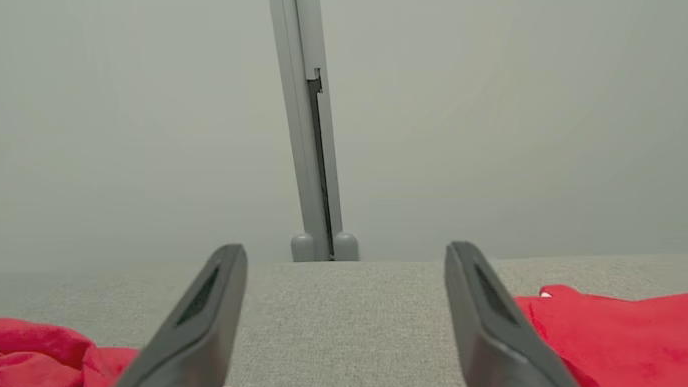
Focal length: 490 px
Camera distance of pixel x=600, y=98?
[1] 8.7 inches [2] 48.6 inches [3] 15.5 inches [4] 27.4 inches
4
Pixel x=470, y=192 from pixel x=127, y=286, distance?
[1] 10.9 inches [2] 20.2 inches
2
What's the range from the camera to pixel x=317, y=116?
[1] 30.3 inches [2] 139.5 inches [3] 299.5 inches [4] 65.0 inches
1
Tell me how far into the scene pixel x=470, y=192 sits, measured from the camera.
[1] 66.1 inches [2] 30.3 inches [3] 144.4 inches [4] 13.9 inches
2
Which is the more distant of pixel x=127, y=286 and pixel x=24, y=132?
[1] pixel x=127, y=286 [2] pixel x=24, y=132
2
